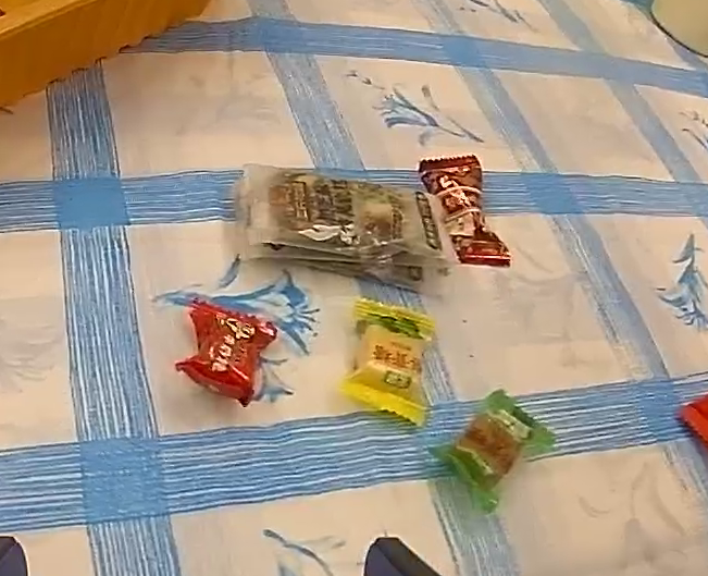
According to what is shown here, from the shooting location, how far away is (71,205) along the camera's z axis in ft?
1.003

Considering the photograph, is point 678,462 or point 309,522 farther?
point 678,462

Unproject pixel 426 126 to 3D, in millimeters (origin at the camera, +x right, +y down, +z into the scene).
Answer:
(38, -80, 402)

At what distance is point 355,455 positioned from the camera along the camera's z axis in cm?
27.2

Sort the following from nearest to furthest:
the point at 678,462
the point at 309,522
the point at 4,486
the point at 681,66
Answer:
the point at 4,486
the point at 309,522
the point at 678,462
the point at 681,66

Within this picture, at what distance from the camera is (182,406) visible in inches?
10.41

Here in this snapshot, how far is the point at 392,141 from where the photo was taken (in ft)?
1.267

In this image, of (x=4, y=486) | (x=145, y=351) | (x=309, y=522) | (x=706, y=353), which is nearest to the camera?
(x=4, y=486)

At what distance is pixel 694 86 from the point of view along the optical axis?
53.9cm

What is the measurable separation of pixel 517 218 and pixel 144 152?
0.173m

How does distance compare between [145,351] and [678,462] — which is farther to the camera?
[678,462]

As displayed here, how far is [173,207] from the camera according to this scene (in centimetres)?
32.0

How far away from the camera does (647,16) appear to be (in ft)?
1.945

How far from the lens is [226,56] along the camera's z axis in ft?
1.295

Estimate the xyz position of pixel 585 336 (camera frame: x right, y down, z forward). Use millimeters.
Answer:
(101, 20, 342)

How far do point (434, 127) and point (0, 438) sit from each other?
260 mm

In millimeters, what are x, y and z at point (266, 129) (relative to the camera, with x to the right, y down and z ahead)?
(-38, -73, 366)

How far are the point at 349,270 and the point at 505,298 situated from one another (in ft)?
0.227

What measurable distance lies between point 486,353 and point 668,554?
0.108 meters

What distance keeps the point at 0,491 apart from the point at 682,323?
0.306 metres

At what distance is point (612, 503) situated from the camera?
0.958ft

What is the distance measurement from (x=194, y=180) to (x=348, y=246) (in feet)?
0.247

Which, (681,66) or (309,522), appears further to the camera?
(681,66)
